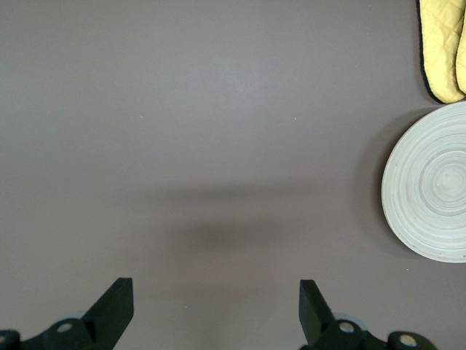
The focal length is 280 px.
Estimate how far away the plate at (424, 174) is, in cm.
52.6
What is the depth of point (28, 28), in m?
0.48
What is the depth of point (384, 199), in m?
0.52
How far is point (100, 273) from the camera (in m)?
0.56
